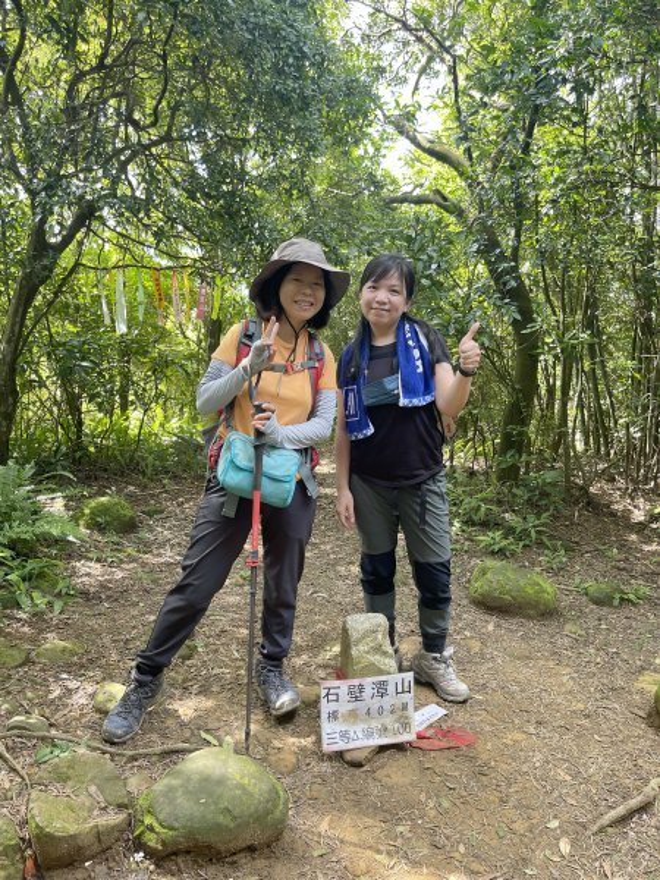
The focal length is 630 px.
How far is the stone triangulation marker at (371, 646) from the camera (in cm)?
280.5
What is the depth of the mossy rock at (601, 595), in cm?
454.3
